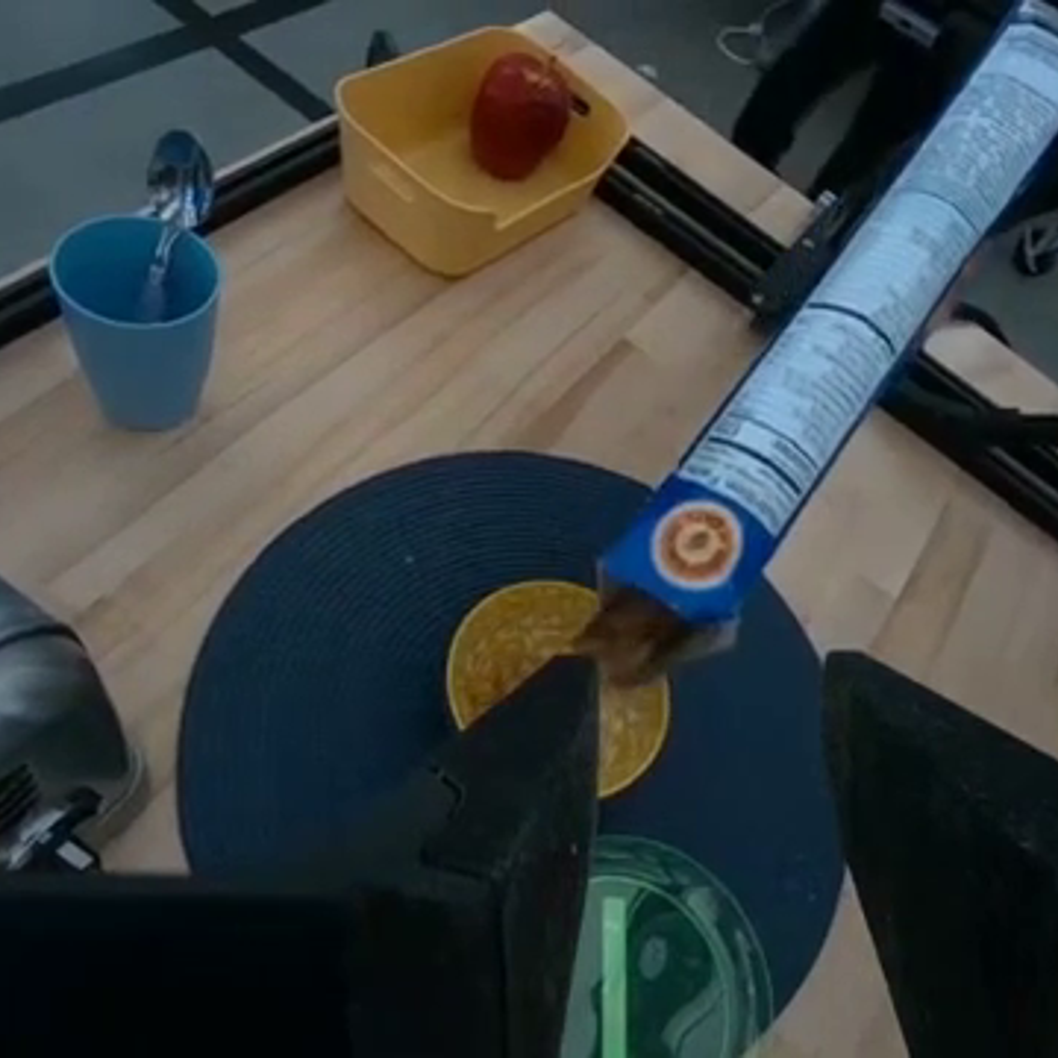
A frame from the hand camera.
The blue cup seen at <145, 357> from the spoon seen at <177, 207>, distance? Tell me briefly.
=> Straight line: 0.080 metres.
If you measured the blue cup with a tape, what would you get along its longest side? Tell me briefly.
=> around 0.113 metres
